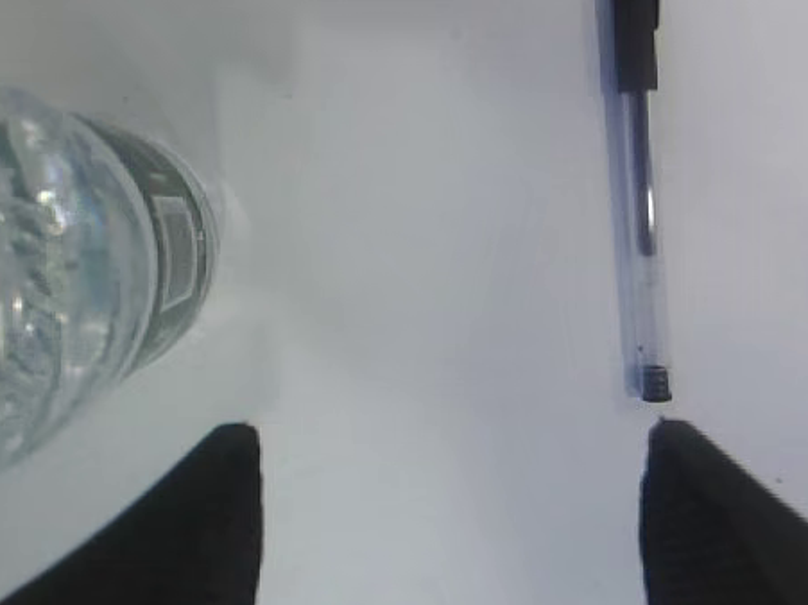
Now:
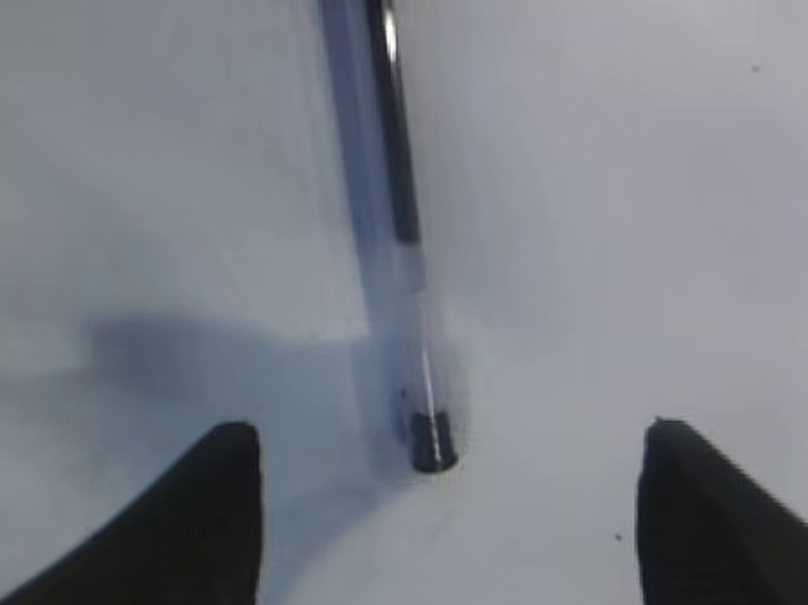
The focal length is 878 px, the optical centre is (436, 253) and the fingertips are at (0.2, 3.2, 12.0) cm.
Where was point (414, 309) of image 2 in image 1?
[650, 297]
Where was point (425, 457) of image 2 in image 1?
[649, 392]
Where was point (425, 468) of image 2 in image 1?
[648, 398]
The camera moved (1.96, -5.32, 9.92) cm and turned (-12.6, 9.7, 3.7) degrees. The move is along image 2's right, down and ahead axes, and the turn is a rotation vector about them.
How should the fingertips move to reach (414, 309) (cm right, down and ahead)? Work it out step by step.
In image 1: (650, 297)
Lens distortion: small
Without the rotation = (650, 297) rotated by (12.6, -9.7, -3.7) degrees = (495, 94)
Shift in y = 94 - 309 = -215 px
Pixels from centre = 94 - 253 = -159 px
Depth = (focal length × move down - pixels from centre × move ahead) / shift = (878 × (-5.32) - (-159) × 9.92) / (-215) = (-4670.96 - (-1577.28)) / (-215) = -3093.68 / (-215) = 14.4 cm
Right of the camera = (x - centre x) × depth / focal length = (414 - 436) × 14.4 / 878 = -0.4 cm
Down from the camera = (y - centre y) × depth / focal length = (309 - 253) × 14.4 / 878 = 0.9 cm
From the fingertips = (right, down, depth) - fingertips = (-0.4, 0.9, 14.4) - (0.2, 3.2, 12.0) = (-0.6, -2.3, 2.4) cm
Between the fingers? no
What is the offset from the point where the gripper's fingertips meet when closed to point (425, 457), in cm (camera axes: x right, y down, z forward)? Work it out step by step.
In image 1: (649, 392)
Lens distortion: small
Without the rotation = (649, 392) rotated by (12.6, -9.7, -3.7) degrees = (497, 187)
Shift in y = 187 - 457 = -270 px
Pixels from centre = 187 - 253 = -66 px
Depth = (focal length × move down - pixels from centre × move ahead) / shift = (878 × (-5.32) - (-66) × 9.92) / (-270) = (-4670.96 - (-654.72)) / (-270) = -4016.24 / (-270) = 14.9 cm
Right of the camera = (x - centre x) × depth / focal length = (425 - 436) × 14.9 / 878 = -0.2 cm
Down from the camera = (y - centre y) × depth / focal length = (457 - 253) × 14.9 / 878 = 3.5 cm
From the fingertips = (right, down, depth) - fingertips = (-0.2, 3.5, 14.9) - (0.2, 3.2, 12.0) = (-0.4, 0.3, 2.9) cm
Between the fingers? no
